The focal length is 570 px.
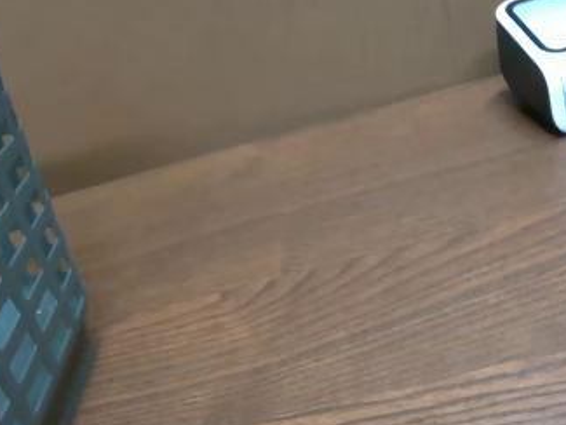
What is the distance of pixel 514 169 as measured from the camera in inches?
17.24

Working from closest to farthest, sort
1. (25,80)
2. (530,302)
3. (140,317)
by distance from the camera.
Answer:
(530,302), (140,317), (25,80)

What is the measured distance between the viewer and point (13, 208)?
11.85 inches

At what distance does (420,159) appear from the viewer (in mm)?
491

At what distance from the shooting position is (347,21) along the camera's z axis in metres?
0.575

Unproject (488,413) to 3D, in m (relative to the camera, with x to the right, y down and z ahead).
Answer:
(0.098, 0.096, 0.271)

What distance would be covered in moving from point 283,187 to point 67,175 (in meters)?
0.291

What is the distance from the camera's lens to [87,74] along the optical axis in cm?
60.4

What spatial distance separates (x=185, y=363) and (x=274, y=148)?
28.8cm

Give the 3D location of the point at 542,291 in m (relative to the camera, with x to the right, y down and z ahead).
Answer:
(0.150, 0.046, 0.327)

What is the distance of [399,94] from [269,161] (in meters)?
0.165

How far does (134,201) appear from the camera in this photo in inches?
22.88

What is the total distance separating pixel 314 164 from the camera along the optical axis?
1.774 feet

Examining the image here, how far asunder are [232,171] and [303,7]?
18.2 centimetres

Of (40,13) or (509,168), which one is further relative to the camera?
(40,13)

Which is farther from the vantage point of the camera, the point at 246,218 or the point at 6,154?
the point at 246,218

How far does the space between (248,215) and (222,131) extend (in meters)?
0.175

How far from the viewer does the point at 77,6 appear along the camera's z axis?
22.37 inches

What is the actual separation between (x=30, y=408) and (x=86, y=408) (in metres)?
0.065

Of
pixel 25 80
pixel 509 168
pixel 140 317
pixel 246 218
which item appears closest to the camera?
pixel 140 317

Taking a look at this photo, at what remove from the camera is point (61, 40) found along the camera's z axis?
586 mm

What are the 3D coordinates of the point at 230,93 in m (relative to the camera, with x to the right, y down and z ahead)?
(-0.057, -0.130, 0.614)

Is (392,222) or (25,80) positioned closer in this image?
(392,222)
